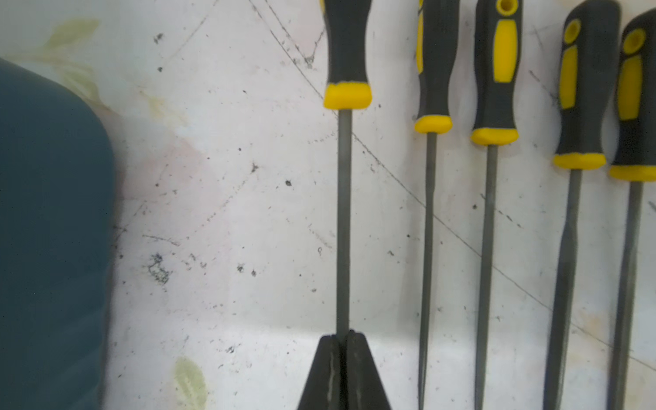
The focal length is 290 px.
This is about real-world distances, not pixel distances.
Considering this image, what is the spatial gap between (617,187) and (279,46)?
16.0 cm

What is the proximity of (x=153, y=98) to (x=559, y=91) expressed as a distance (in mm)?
181

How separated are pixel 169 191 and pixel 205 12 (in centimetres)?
7.9

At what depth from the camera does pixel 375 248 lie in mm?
132

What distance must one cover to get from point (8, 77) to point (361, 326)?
156mm

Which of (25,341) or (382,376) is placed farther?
(382,376)

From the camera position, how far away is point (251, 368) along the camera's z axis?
0.461 feet

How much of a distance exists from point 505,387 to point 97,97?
0.733ft

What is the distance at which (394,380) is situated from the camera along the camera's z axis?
13.5cm

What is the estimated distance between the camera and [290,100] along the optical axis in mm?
132

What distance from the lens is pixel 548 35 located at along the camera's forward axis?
0.399ft

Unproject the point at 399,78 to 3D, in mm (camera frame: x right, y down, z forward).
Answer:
(33, -53, 128)

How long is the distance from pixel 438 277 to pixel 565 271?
0.052m

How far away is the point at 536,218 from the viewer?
126mm

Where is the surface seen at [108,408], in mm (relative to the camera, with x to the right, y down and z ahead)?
(-102, 88, 148)

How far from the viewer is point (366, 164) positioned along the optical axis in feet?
0.430

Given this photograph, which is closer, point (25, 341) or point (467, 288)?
point (25, 341)

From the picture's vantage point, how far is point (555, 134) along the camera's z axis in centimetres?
12.4

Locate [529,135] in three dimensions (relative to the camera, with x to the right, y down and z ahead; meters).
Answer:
(0.089, -0.029, 0.125)

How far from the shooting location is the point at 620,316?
121mm
